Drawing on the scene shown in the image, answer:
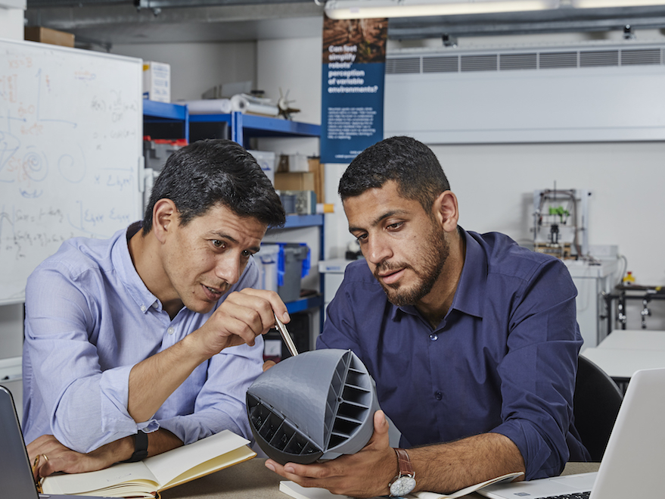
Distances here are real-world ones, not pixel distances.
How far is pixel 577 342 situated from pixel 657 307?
167 inches

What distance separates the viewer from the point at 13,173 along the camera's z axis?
2.78 metres

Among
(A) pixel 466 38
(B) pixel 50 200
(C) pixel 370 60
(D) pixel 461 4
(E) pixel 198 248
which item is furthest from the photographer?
(A) pixel 466 38

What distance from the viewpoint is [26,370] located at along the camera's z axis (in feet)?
5.05

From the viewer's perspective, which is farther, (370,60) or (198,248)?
(370,60)

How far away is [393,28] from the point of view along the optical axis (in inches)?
203

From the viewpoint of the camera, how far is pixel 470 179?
5.51 meters

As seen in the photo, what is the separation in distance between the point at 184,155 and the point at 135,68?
6.57ft

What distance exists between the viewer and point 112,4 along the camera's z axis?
4.90 m

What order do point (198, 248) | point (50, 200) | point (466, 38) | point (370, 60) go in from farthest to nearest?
1. point (466, 38)
2. point (370, 60)
3. point (50, 200)
4. point (198, 248)

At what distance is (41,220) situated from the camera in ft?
9.45

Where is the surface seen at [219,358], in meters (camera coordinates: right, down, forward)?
(-0.24, 0.24, 1.51)

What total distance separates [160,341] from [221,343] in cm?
41

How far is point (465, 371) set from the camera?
4.99ft

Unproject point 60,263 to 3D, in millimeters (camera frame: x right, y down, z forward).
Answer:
(-549, 29, 1399)

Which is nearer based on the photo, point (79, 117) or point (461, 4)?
point (79, 117)

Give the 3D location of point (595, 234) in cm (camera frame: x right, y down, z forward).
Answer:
(197, -11, 530)

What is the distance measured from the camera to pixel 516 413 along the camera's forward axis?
1273 millimetres

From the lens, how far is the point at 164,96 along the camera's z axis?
12.5ft

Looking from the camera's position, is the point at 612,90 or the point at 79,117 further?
the point at 612,90

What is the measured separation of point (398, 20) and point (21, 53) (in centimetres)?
297

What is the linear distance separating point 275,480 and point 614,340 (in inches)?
92.8

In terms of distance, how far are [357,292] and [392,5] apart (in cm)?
265
